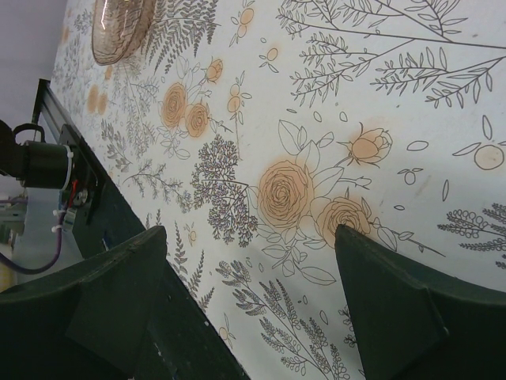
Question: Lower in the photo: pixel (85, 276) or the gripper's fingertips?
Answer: pixel (85, 276)

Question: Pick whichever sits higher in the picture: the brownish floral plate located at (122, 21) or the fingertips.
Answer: the brownish floral plate located at (122, 21)

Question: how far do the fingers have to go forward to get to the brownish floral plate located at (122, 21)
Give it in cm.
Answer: 30.8 centimetres

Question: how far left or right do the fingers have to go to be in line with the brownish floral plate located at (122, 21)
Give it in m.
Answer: 0.156 metres left

